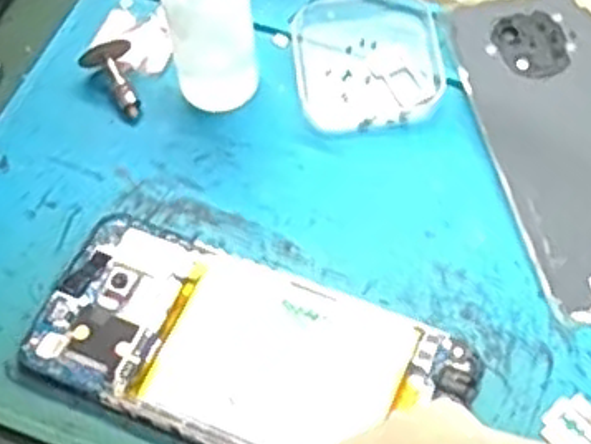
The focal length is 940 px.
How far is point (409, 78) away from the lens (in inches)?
16.33

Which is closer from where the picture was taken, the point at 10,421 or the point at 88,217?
the point at 10,421

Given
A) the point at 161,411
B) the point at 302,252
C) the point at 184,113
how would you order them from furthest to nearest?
the point at 184,113 > the point at 302,252 > the point at 161,411

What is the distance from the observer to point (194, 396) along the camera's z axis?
34.1 centimetres

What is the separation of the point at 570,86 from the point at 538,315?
11.2cm

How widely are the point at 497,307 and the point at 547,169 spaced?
0.068m

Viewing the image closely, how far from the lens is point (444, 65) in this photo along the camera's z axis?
0.414m

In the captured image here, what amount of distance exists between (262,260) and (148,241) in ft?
0.153

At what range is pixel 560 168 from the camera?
39.1cm

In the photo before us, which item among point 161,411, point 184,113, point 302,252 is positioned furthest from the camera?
point 184,113

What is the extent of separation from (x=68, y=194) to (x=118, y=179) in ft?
0.070

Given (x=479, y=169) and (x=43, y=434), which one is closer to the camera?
(x=43, y=434)

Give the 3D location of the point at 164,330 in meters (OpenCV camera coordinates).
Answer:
(-0.049, 0.041, 0.356)

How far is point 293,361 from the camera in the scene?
348 millimetres

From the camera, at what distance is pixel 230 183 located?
398mm

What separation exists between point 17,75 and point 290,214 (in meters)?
0.148

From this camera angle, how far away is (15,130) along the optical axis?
0.413 metres

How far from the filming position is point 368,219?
0.384 m

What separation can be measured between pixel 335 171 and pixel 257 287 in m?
0.065

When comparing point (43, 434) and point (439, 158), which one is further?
point (439, 158)

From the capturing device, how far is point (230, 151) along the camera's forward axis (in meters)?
0.406

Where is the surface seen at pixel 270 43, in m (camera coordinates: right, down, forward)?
(-0.011, -0.081, 0.426)

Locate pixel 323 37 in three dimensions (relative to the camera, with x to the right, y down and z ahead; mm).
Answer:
(13, -84, 424)
